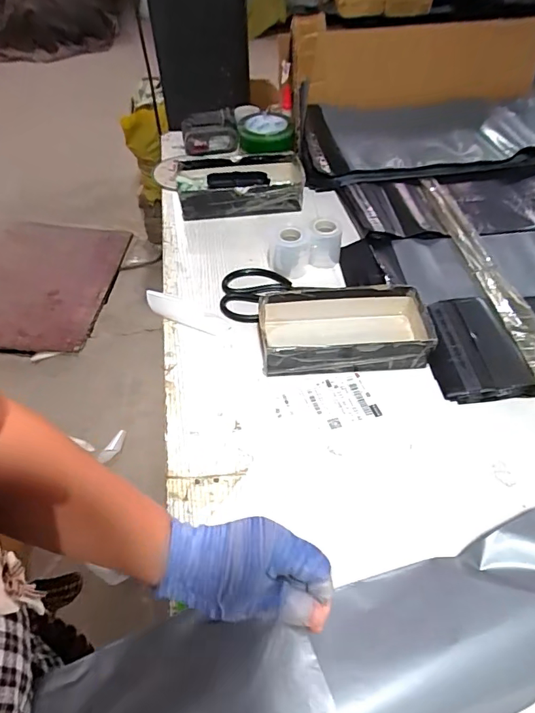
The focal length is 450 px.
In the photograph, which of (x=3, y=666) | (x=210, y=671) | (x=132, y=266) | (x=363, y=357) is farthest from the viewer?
(x=132, y=266)

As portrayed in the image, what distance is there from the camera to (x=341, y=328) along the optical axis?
0.656 m

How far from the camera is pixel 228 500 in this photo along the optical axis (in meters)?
0.490

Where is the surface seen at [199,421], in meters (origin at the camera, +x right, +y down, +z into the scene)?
(-0.082, 0.078, 0.547)

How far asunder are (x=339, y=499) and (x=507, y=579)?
167mm

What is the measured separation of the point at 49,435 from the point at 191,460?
186 millimetres

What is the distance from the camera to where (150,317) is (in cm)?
177.4

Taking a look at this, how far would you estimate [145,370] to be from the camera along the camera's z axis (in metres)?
1.560

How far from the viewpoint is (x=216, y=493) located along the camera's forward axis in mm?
493

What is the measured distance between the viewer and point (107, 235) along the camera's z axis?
6.589 ft

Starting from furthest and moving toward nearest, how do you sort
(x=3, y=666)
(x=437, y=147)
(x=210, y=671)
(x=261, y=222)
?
(x=437, y=147), (x=261, y=222), (x=210, y=671), (x=3, y=666)

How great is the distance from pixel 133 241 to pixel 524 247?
1712mm

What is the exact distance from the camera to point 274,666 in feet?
1.045

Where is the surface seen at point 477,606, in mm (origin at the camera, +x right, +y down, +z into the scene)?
(172, 206, 373)

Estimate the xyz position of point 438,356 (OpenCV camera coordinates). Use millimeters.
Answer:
(225, 0, 597)

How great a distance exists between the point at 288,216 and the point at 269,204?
4.6 cm

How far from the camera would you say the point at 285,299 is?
0.624m

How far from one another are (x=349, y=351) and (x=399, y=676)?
32.8cm

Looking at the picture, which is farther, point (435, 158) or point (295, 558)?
point (435, 158)

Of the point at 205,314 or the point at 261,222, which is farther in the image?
the point at 261,222

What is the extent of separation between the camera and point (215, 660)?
1.064 feet

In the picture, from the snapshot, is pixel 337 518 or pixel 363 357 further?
pixel 363 357

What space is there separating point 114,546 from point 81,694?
10.1cm
